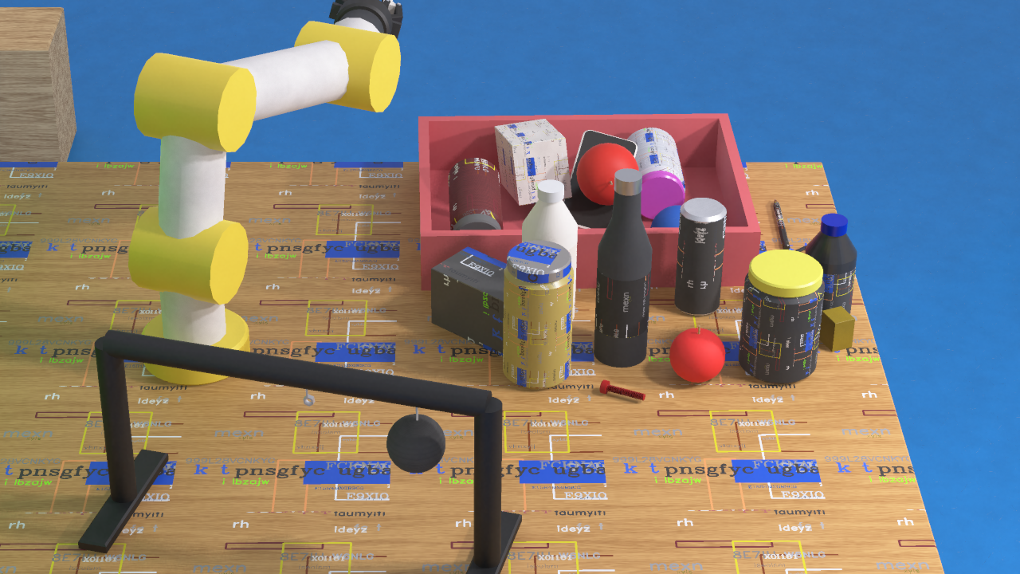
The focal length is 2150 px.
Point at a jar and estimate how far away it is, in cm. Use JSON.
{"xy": [475, 195], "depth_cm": 255.6}
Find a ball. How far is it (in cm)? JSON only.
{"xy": [416, 443], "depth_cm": 203.0}
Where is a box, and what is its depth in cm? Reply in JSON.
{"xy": [531, 159], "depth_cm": 262.8}
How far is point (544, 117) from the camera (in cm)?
276.5
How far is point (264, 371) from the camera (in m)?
2.044
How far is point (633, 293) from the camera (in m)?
2.367
